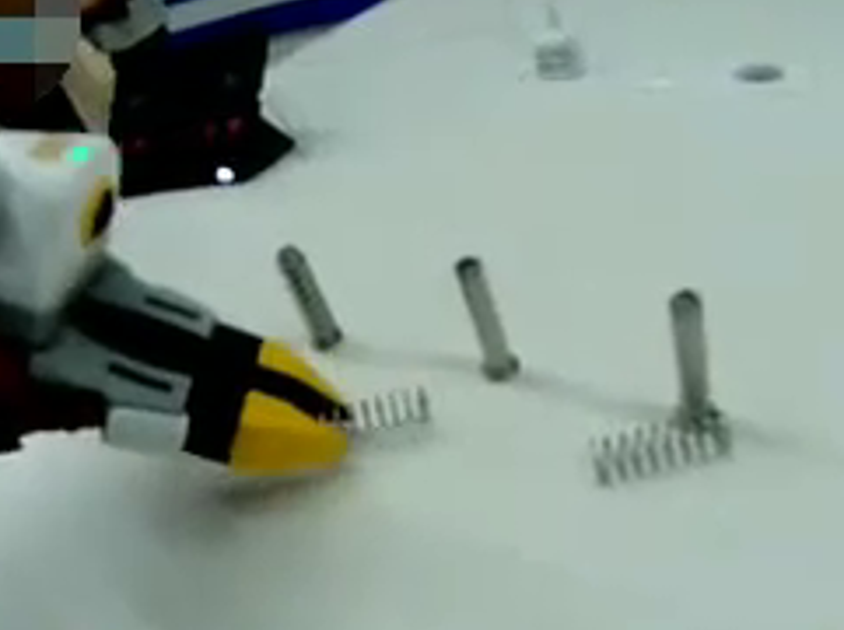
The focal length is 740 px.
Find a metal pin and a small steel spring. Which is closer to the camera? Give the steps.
Metal pin: at (502, 365), depth ≈ 31.9 cm
Small steel spring: at (656, 446), depth ≈ 26.3 cm
Depths: 26.3 < 31.9
Closer: small steel spring
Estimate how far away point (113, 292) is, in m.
0.282
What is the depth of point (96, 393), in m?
0.239
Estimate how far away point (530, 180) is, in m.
0.465
